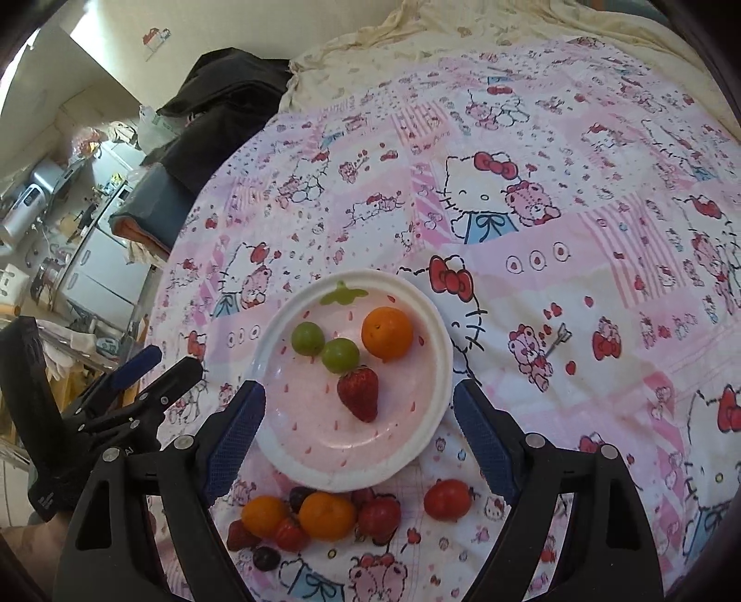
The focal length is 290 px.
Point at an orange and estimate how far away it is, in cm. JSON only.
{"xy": [387, 333], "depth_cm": 21.9}
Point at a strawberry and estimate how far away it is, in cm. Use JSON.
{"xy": [359, 385], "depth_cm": 21.5}
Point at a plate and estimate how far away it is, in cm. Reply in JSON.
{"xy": [310, 435], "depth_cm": 23.9}
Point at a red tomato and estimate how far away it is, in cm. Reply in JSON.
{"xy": [448, 498], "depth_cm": 14.7}
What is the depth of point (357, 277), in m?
0.27
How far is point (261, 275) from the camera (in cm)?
34.0
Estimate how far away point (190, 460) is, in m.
0.06
